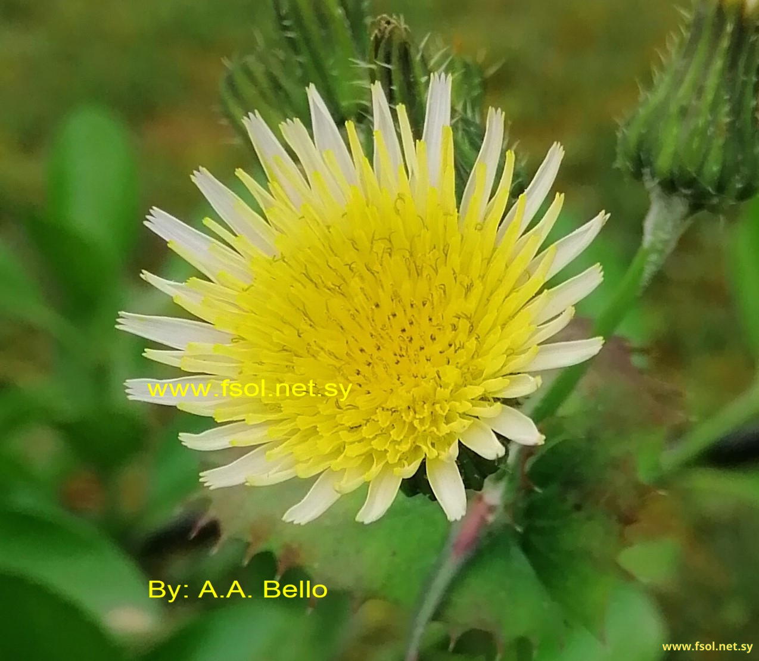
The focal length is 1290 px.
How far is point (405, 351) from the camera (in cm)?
7.1
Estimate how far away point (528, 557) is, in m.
0.078
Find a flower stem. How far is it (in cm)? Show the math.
Location: (628, 290)
Opposite edges: (537, 422), (681, 199)
Apparent size = √((681 − 537)² + (422 − 199)²) = 265 px
Real size ≈ 1.5 cm
Distance from the camera = focal length × real size / apparent size = 1290 × 1.5 / 265 = 7.3 cm
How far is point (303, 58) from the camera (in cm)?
7.5
